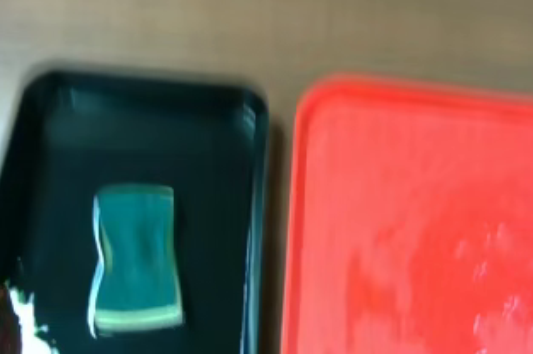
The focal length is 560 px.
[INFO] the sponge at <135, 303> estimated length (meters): 0.100
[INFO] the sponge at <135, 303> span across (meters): 0.050
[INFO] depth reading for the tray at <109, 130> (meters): 0.440
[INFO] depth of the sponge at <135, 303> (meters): 0.363
